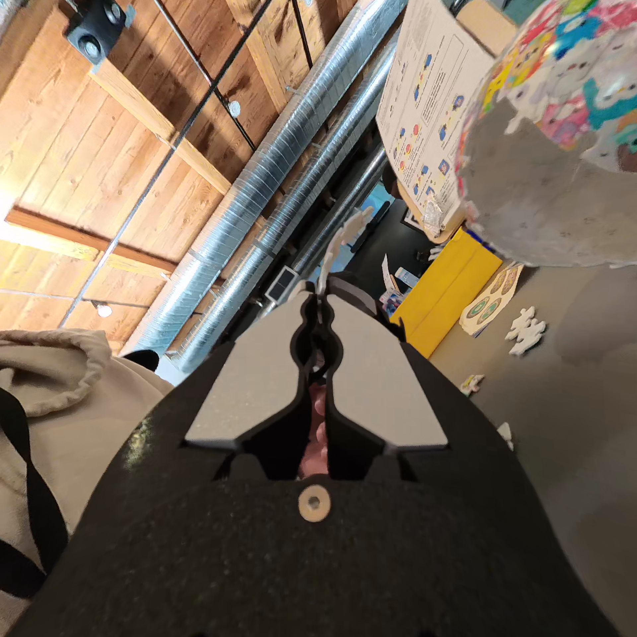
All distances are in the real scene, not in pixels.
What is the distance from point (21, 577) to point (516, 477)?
0.281 metres

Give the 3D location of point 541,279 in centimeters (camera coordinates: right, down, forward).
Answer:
(23.4, -4.1, 28.0)

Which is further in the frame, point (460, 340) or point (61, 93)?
point (61, 93)

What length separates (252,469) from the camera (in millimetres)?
57

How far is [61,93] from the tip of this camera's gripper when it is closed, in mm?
2281

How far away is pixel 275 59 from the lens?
2626mm

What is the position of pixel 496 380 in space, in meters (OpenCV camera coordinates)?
(0.146, 0.051, 0.219)

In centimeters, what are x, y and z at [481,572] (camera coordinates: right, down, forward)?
(2.5, 3.9, 4.2)

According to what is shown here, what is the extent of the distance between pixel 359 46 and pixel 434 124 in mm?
3520

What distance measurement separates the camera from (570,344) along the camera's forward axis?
168mm

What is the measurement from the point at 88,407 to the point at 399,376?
31.6 centimetres

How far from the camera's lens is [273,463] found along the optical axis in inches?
2.87

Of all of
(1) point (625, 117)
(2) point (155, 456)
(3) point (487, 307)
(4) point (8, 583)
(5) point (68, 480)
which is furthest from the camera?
(3) point (487, 307)

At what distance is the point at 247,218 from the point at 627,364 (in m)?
3.419

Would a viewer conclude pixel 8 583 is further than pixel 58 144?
No

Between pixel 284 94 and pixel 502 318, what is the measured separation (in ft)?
12.205

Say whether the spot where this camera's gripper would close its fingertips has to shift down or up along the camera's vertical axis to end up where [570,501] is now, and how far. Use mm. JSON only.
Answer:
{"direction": "down", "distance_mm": 81}

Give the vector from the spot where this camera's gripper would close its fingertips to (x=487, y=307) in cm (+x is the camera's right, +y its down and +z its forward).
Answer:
(24.9, -0.7, 25.2)

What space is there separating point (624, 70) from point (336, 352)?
0.414 feet

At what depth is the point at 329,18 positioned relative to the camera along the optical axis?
3138 millimetres

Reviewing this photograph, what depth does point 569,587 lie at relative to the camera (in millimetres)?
43

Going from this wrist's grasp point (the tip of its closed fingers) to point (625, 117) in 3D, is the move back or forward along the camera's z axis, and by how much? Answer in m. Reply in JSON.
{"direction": "back", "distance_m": 0.058}

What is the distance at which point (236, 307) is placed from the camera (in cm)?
404.2

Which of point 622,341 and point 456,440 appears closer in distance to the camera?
point 456,440

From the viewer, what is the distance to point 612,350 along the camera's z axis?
13.5 centimetres

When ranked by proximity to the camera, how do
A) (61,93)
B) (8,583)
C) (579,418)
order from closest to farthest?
(579,418) → (8,583) → (61,93)

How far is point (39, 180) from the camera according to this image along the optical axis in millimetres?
2016
